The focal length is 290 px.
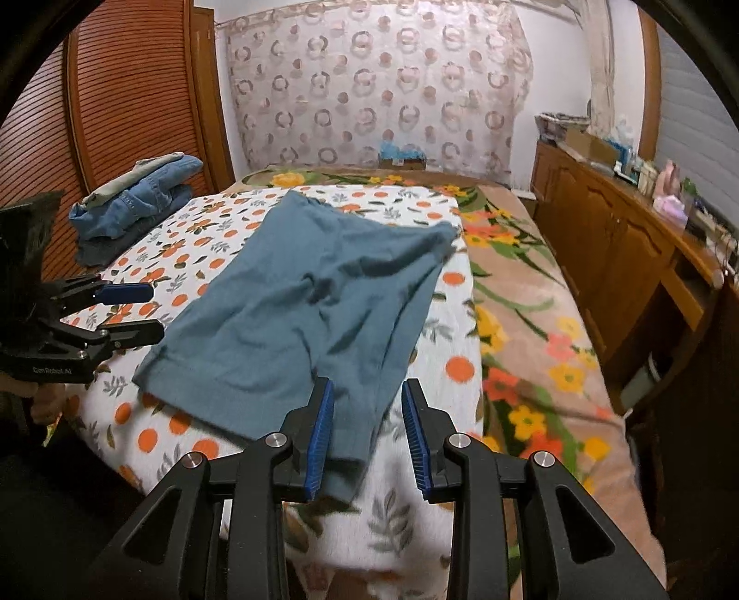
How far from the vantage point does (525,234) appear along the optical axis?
92.5 centimetres

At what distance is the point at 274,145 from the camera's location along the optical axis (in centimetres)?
202.2

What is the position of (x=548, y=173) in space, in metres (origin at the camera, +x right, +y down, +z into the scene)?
(1.260, -0.998, 1.526)

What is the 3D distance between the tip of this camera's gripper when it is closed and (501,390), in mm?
408

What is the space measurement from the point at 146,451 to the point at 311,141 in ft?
7.790

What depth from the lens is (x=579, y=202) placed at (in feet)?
3.927

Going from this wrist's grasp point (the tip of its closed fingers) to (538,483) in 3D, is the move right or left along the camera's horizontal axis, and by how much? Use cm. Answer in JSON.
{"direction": "right", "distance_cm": 4.5}

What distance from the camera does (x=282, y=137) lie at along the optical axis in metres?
1.968

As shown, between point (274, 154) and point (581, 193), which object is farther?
point (274, 154)

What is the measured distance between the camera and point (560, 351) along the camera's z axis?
515mm

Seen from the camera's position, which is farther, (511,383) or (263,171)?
(263,171)

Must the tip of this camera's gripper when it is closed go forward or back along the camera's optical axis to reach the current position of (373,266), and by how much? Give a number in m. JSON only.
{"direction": "forward", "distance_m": 0.134}

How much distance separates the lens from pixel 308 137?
193.6cm

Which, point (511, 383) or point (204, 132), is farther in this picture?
point (204, 132)

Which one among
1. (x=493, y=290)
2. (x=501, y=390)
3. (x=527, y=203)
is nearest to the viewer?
(x=501, y=390)

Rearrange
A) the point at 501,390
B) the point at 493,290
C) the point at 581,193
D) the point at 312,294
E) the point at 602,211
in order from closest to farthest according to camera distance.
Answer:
the point at 312,294 < the point at 501,390 < the point at 493,290 < the point at 602,211 < the point at 581,193

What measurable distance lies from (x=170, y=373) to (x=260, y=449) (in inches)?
6.12

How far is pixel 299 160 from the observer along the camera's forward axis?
208.9 cm

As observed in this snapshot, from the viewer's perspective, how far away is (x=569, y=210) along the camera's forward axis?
1328mm

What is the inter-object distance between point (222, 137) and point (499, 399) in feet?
8.509

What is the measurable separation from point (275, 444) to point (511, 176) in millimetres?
2425

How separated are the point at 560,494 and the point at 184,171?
0.676 metres

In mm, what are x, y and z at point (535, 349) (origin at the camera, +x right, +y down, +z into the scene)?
(346, 63, 522)

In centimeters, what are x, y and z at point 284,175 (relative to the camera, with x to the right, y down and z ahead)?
(-43.4, -75.7, 136.1)

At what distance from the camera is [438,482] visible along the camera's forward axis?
66mm

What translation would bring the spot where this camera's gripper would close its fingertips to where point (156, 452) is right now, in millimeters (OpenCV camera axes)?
(-140, 53, 11)

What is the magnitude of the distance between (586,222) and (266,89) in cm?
241.3
